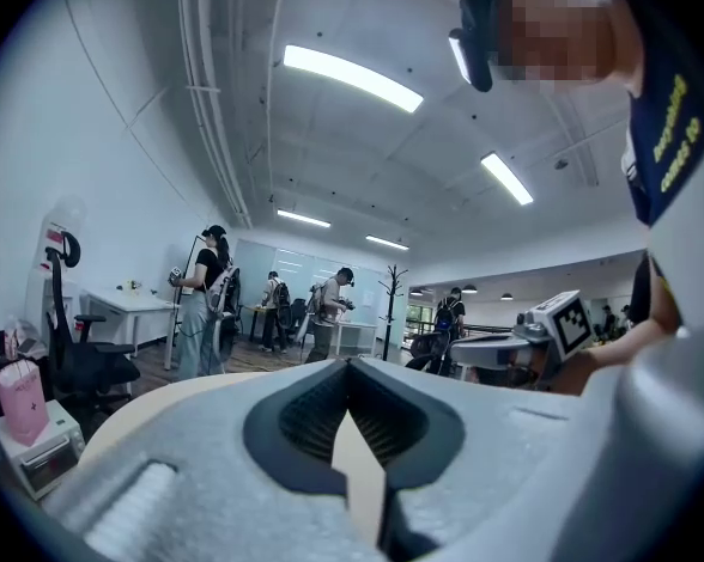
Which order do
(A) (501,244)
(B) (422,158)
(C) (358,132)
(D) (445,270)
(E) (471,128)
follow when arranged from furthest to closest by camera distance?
(D) (445,270) > (A) (501,244) > (B) (422,158) > (C) (358,132) > (E) (471,128)

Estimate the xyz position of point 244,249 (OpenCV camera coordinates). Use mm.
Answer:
(-2785, -807, 4239)

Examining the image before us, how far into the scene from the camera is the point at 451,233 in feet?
15.082

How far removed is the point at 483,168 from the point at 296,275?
4.774 meters

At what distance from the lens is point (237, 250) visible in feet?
13.646

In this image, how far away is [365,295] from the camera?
16.762 ft

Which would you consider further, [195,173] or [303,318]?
[303,318]

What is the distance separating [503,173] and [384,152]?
1.938 metres

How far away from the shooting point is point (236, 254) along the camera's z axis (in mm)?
4137

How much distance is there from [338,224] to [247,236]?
2.547m

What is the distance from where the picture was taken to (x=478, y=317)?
4034 mm

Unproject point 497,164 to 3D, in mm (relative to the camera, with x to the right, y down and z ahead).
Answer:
(1665, -1299, 1499)

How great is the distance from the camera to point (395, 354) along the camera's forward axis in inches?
176.56

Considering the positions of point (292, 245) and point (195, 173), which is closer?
point (195, 173)

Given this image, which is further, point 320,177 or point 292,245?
point 292,245

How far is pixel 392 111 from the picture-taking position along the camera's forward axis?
191.7 cm

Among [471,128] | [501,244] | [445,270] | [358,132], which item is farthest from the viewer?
[445,270]

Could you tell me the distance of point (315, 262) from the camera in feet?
16.145

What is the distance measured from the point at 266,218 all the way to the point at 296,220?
2.744ft

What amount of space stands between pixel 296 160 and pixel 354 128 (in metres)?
1.421

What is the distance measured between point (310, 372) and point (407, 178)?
397.6 centimetres

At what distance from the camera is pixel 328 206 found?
4343 millimetres

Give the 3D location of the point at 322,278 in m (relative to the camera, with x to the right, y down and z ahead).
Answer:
(-0.804, -0.081, 4.912)
